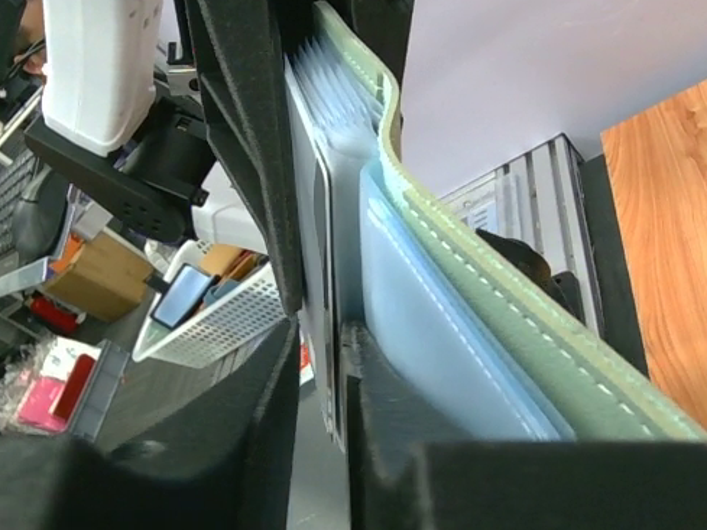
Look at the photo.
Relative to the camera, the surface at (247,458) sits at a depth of 72 millimetres.
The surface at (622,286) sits 540 millimetres from the camera.
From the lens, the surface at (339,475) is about 627 millimetres away.
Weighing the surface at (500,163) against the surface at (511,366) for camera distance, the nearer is the surface at (511,366).
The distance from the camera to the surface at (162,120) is 443 millimetres.
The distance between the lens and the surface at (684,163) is 561 millimetres.
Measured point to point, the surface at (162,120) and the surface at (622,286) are 402 millimetres apart.
